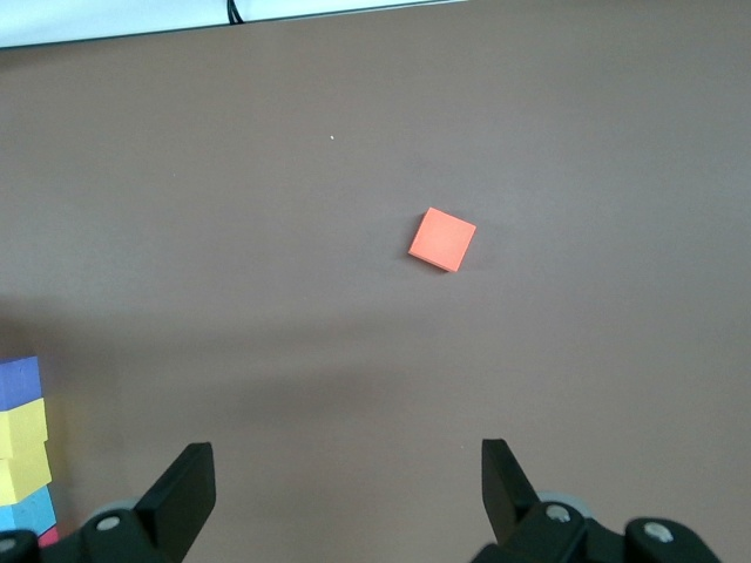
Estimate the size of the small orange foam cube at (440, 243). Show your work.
Actual size ≈ 6.1 cm
Endpoints: (432, 263), (452, 216)
Apparent size = sqrt((452 - 432)^2 + (263 - 216)^2) = 51 px
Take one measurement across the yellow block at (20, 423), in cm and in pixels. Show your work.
Actual size ≈ 5.8 cm
Endpoints: (19, 407), (24, 450)
Apparent size = sqrt((24 - 19)^2 + (450 - 407)^2) = 43 px
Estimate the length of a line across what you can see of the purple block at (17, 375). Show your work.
Actual size ≈ 6.1 cm
Endpoints: (16, 359), (21, 405)
Apparent size = sqrt((21 - 16)^2 + (405 - 359)^2) = 46 px
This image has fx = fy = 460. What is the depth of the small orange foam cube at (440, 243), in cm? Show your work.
Depth = focal length * actual size / apparent size = 460 * 6.1 / 51 = 55.0 cm
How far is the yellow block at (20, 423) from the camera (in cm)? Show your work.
Depth = focal length * actual size / apparent size = 460 * 5.8 / 43 = 62.0 cm
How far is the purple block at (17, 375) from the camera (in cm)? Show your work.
Depth = focal length * actual size / apparent size = 460 * 6.1 / 46 = 61.0 cm
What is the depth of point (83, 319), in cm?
62.5
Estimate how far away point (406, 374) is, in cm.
61.5
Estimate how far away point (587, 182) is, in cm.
59.7
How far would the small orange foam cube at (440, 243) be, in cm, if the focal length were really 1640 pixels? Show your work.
Depth = focal length * actual size / apparent size = 1640 * 6.1 / 51 = 196.2 cm
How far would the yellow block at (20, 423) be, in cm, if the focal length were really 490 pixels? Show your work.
Depth = focal length * actual size / apparent size = 490 * 5.8 / 43 = 66.1 cm
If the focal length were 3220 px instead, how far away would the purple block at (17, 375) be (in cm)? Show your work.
Depth = focal length * actual size / apparent size = 3220 * 6.1 / 46 = 427.0 cm
